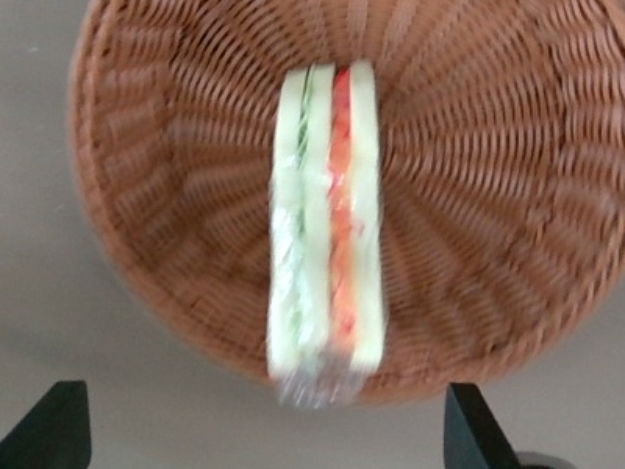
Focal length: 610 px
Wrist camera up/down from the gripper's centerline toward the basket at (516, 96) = Up
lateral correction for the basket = Right
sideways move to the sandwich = Right: 0.016 meters
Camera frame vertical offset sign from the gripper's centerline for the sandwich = Up
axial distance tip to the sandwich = 0.111 meters
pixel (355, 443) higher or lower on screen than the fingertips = Lower
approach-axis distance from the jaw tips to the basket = 0.172 meters
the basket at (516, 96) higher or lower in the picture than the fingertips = Higher
